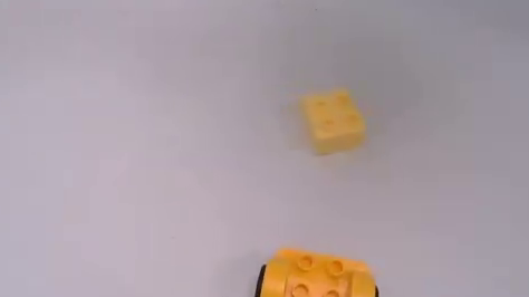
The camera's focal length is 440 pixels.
Width-wise, the pale-yellow square plastic block located at (335, 120) comes in at 3.5 cm.
